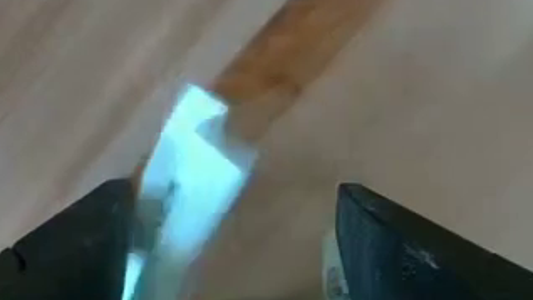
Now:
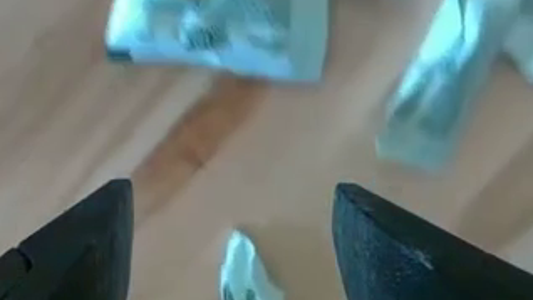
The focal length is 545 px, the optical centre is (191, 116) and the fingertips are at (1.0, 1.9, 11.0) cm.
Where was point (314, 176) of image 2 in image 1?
[465, 107]
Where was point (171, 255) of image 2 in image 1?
[249, 225]
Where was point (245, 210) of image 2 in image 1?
[361, 158]
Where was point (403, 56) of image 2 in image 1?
out of view
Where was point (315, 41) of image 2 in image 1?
out of view
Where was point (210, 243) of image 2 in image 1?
[306, 207]
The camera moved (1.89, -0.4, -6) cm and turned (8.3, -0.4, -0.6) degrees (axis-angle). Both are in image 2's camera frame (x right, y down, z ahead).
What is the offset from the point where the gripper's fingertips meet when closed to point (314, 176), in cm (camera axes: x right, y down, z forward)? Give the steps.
In image 1: (465, 107)
Lens distortion: small
With the camera's turn undone = (465, 107) rotated by (-8.3, 0.4, 0.6) degrees = (472, 189)
Disparity in x = 472 - 314 = 158 px
Pixels from centre = 472 - 191 = 281 px
Depth = (focal length · move right - pixels from centre · move ahead) / disparity = (545 · 1.89 - 281 · (-6)) / 158 = (1030.05 - (-1686)) / 158 = 2716.05 / 158 = 17.2 cm
Right of the camera = (x - centre x) · depth / focal length = (314 - 191) · 17.2 / 545 = 3.9 cm
Down from the camera = (y - centre y) · depth / focal length = (176 - 116) · 17.2 / 545 = 1.9 cm
From the fingertips = (right, down, depth) - fingertips = (3.9, 1.9, 17.2) - (1.0, 1.9, 11.0) = (2.9, 0.0, 6.2) cm
Between the fingers? no
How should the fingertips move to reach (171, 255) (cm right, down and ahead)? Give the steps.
In image 1: (249, 225)
Lens distortion: small
With the camera's turn undone = (249, 225) rotated by (-8.3, 0.4, 0.6) degrees = (254, 311)
Disparity in x = 254 - 171 = 83 px
Pixels from centre = 254 - 191 = 63 px
Depth = (focal length · move right - pixels from centre · move ahead) / disparity = (545 · 1.89 - 63 · (-6)) / 83 = (1030.05 - (-378)) / 83 = 1408.05 / 83 = 17.0 cm
Right of the camera = (x - centre x) · depth / focal length = (171 - 191) · 17.0 / 545 = -0.6 cm
Down from the camera = (y - centre y) · depth / focal length = (255 - 116) · 17.0 / 545 = 4.3 cm
From the fingertips = (right, down, depth) - fingertips = (-0.6, 4.3, 17.0) - (1.0, 1.9, 11.0) = (-1.6, 2.4, 6.0) cm
Between the fingers? no
